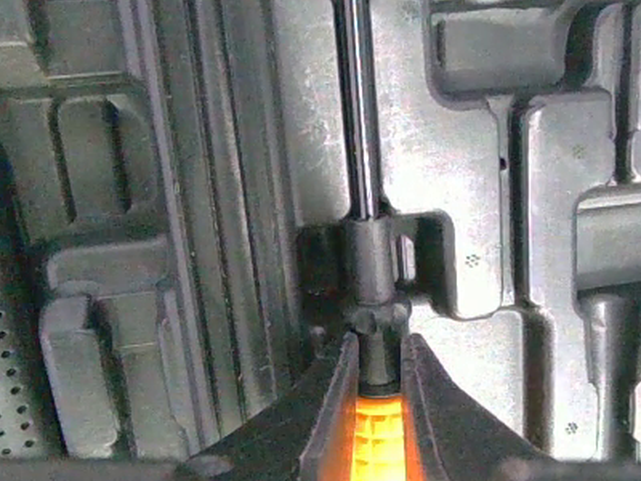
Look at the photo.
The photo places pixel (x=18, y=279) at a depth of 0.143 meters.
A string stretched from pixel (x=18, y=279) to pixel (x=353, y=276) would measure 0.073 meters.
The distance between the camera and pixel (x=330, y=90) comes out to 0.137 meters.
